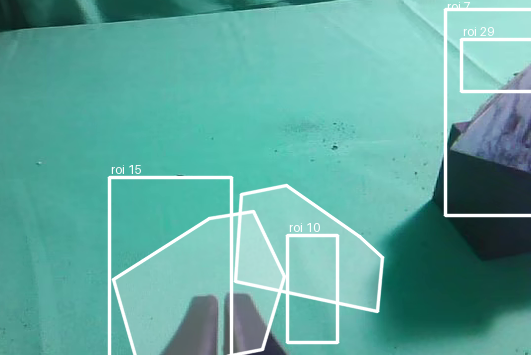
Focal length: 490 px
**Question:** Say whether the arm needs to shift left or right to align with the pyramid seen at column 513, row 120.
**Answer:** right

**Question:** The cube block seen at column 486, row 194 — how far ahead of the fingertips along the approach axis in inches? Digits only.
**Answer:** 6.9

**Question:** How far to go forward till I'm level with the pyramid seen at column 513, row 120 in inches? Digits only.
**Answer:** 7.0

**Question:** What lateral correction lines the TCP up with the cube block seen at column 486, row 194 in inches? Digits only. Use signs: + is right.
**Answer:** 6.3

